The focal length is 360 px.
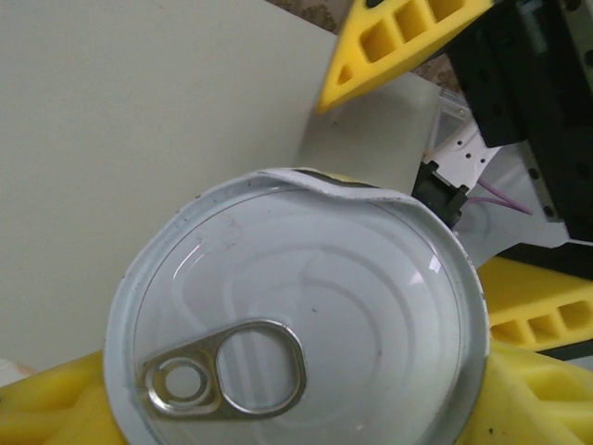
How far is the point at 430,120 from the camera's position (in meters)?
0.201

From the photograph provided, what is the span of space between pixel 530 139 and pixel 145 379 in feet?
0.546

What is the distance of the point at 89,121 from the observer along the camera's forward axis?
0.519ft

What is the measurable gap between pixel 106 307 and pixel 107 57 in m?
0.118

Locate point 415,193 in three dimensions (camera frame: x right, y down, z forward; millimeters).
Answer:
(143, -37, 443)

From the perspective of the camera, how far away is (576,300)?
0.125m

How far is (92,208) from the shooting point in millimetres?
146

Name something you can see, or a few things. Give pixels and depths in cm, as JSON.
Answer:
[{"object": "white pull-tab lid", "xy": [296, 324], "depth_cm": 6.9}]

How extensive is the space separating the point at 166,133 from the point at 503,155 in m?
0.687

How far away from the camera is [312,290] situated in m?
0.069

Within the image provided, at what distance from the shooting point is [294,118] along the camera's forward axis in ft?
0.598

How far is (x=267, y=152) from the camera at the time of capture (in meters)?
0.173

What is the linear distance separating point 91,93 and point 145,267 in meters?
0.135

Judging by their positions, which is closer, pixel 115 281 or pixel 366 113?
pixel 115 281

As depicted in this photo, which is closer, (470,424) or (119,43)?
(470,424)

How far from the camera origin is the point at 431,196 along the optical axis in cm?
44.3

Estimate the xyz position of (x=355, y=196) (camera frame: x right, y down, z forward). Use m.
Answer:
(0.010, -0.005, 0.066)

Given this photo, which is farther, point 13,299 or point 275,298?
point 13,299
